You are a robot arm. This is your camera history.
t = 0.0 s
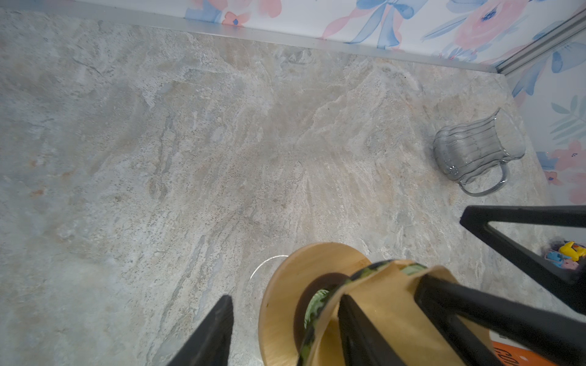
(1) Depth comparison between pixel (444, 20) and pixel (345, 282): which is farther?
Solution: pixel (444, 20)
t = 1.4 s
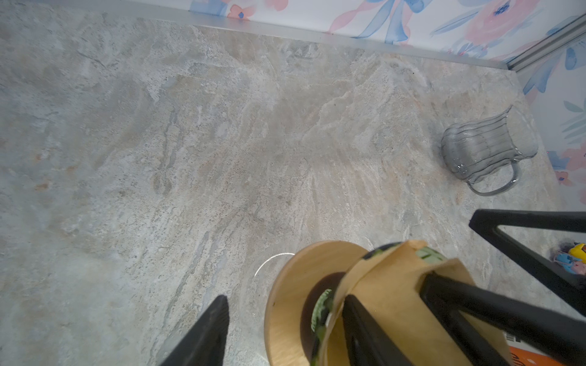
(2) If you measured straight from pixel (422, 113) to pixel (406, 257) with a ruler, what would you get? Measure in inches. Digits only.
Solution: 15.6
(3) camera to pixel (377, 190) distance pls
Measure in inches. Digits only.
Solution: 12.7
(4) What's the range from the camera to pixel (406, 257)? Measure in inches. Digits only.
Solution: 3.8
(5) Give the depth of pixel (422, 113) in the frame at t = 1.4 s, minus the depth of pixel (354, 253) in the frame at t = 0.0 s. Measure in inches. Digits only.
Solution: 9.4
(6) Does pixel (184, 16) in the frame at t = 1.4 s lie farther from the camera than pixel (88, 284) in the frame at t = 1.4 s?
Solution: yes
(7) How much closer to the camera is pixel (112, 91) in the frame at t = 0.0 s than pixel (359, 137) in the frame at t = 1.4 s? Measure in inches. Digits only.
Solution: 3.7
